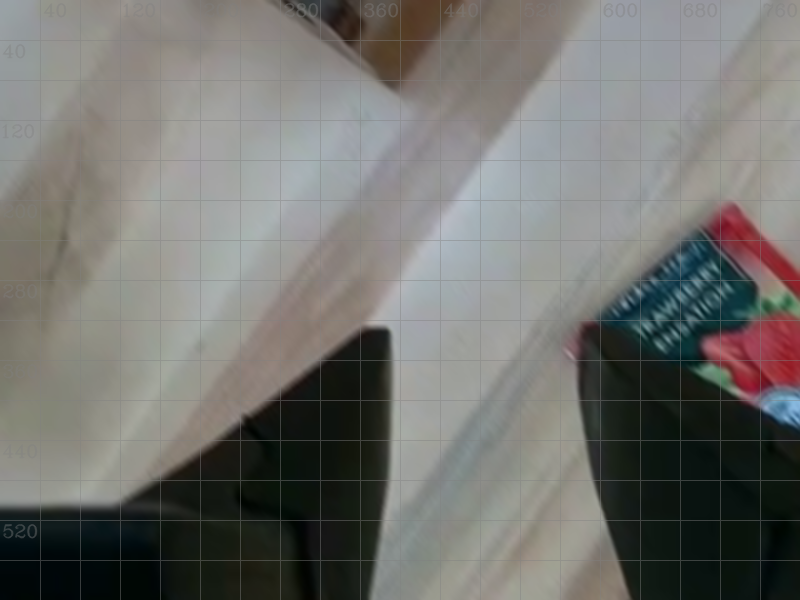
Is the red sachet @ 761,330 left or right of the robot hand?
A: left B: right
B
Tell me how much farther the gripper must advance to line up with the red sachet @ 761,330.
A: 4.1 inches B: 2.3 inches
A
